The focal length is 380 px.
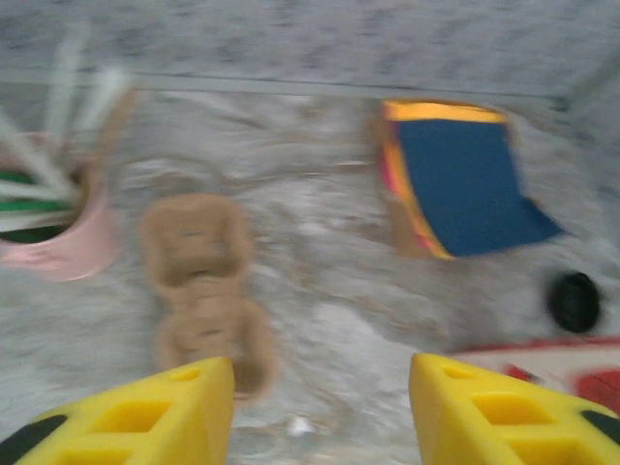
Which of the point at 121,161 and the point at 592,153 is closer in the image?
the point at 121,161

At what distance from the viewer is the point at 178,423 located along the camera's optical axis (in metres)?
0.062

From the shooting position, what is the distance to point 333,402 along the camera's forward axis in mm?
408

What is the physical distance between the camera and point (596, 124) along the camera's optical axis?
721 millimetres

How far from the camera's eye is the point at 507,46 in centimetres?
57.6

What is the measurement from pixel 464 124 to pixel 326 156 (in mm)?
205

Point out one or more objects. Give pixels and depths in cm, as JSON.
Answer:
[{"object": "two-hollow cardboard carrier", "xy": [203, 291], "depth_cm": 36.1}, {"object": "small round black disc", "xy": [574, 300], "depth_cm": 55.0}]

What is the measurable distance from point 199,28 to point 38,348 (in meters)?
0.375

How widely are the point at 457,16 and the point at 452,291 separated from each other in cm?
36.3

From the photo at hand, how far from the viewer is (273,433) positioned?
0.380 metres

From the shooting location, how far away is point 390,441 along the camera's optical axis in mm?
413

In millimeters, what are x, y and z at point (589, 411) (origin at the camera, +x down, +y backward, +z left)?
(30, -63, -46)

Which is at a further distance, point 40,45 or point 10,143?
point 40,45

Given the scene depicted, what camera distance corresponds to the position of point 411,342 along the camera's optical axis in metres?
0.459

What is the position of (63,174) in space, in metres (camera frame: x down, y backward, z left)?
(-0.047, -0.304, 0.203)

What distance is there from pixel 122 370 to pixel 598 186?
33.31 inches

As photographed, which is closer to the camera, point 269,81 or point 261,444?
point 261,444

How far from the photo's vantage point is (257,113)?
0.500 metres
